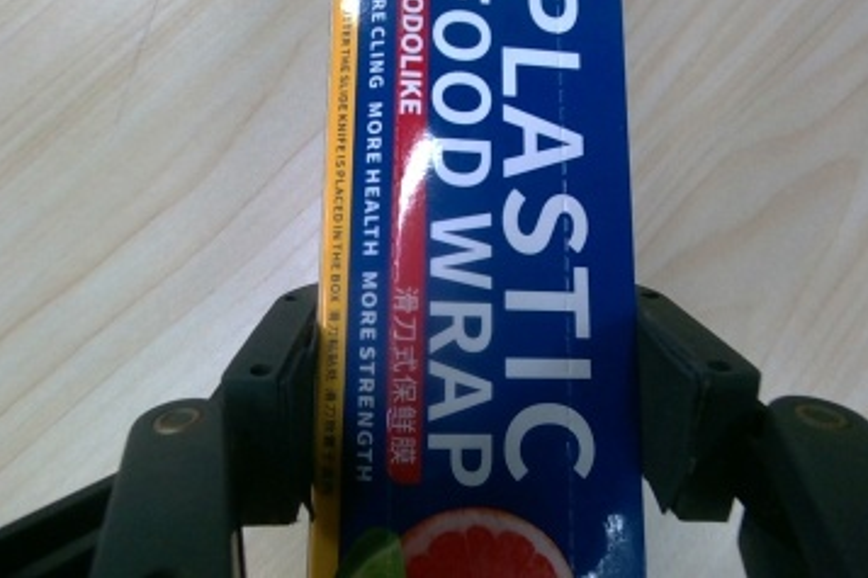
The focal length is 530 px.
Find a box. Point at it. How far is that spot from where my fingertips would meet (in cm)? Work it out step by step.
Where the fingertips would meet: at (463, 317), depth ≈ 11.2 cm
Box: at (477, 467), depth ≈ 8.1 cm
Forward = object depth - fingertip depth = 8.1 - 11.2 = -3.1 cm
Right of the fingertips ≈ -0.1 cm
Down from the fingertips ≈ 2.1 cm
Distance = √(forward² + right² + down²) = √((-3.1)² + (-0.1)² + 2.1²) = 3.7 cm
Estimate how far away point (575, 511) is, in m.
0.08
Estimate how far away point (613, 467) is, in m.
0.08
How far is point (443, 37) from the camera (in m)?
0.10
